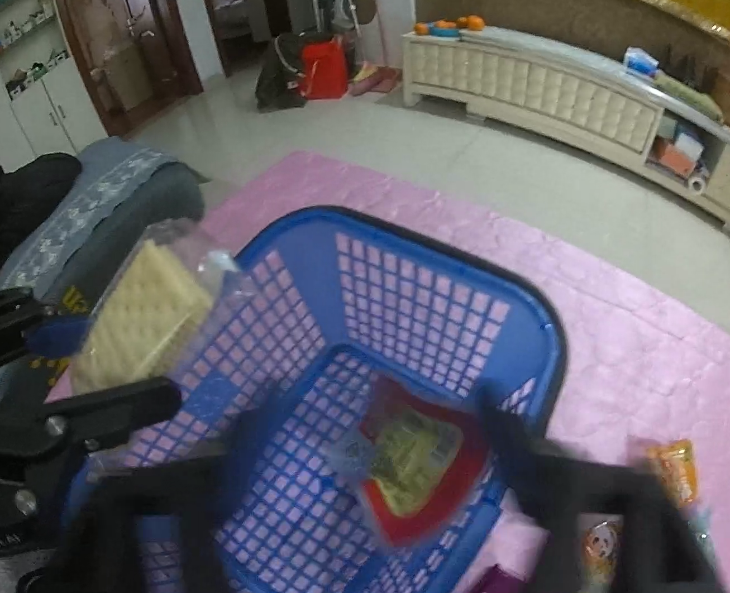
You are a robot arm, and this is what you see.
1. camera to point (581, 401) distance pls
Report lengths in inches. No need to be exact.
9 inches.
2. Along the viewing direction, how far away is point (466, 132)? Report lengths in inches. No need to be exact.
51 inches.
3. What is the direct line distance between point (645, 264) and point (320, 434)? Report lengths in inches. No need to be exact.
43 inches.
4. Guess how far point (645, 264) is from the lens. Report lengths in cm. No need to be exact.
81 centimeters.
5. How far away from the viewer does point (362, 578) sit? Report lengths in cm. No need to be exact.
18 centimeters.
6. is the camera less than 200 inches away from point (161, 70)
Yep.
